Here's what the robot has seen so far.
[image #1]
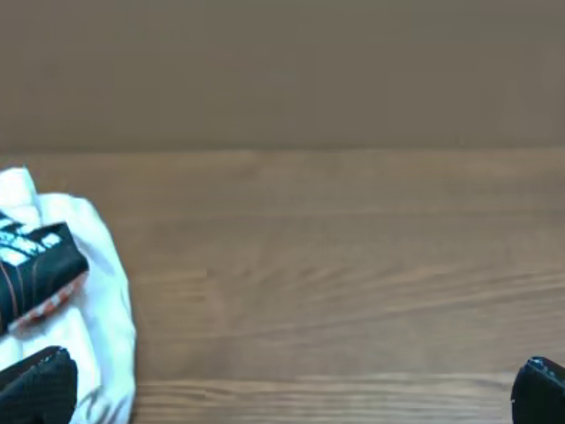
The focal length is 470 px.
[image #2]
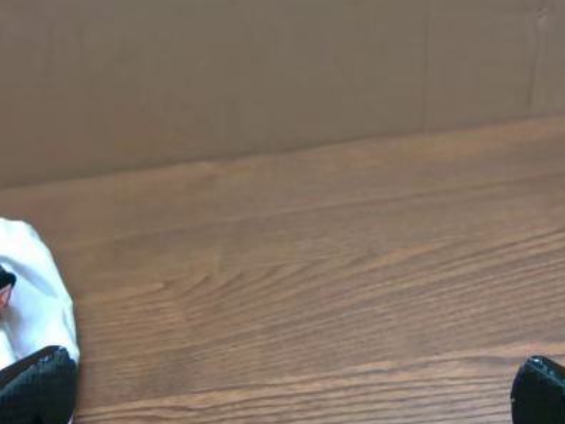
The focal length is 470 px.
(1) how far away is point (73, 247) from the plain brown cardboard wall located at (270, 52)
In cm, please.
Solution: 31.7 cm
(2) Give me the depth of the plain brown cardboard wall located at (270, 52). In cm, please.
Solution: 56.5 cm
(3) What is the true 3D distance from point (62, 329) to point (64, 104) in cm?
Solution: 35.6 cm
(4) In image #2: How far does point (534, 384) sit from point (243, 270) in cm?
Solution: 33.1 cm
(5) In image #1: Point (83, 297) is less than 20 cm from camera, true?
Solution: Nope
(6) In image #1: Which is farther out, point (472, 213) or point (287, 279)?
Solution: Point (472, 213)
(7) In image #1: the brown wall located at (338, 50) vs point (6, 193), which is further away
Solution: The brown wall located at (338, 50)
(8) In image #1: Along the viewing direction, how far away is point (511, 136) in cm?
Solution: 63.9 cm
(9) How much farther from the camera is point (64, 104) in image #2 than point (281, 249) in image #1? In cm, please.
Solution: 11.8 cm
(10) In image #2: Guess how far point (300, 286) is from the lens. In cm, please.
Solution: 37.8 cm
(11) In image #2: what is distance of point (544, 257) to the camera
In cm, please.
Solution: 36.9 cm
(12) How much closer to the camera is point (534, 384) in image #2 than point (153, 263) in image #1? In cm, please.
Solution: 37.4 cm
